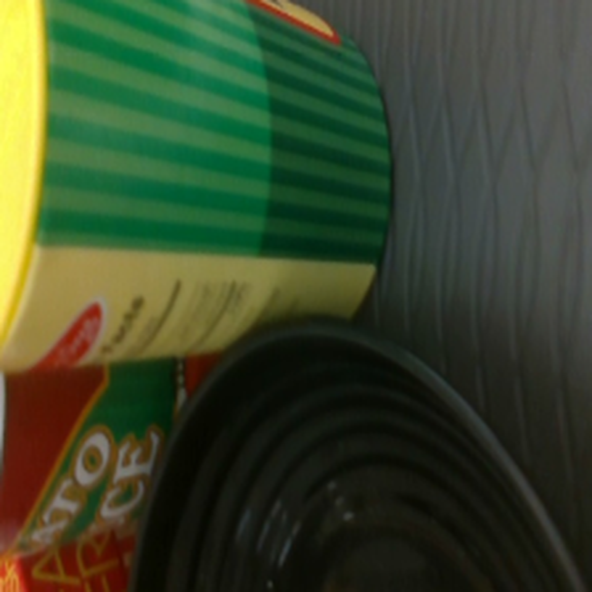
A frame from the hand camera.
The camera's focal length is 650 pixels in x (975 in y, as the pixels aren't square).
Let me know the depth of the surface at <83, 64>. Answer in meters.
0.107 meters
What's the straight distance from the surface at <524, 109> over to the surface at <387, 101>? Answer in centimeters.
3.9 centimeters
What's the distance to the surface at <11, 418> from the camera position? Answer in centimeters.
15.2 centimeters
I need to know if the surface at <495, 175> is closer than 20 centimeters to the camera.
yes
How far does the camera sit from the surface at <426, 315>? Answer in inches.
6.7 inches
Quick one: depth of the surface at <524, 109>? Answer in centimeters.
15.5 centimeters
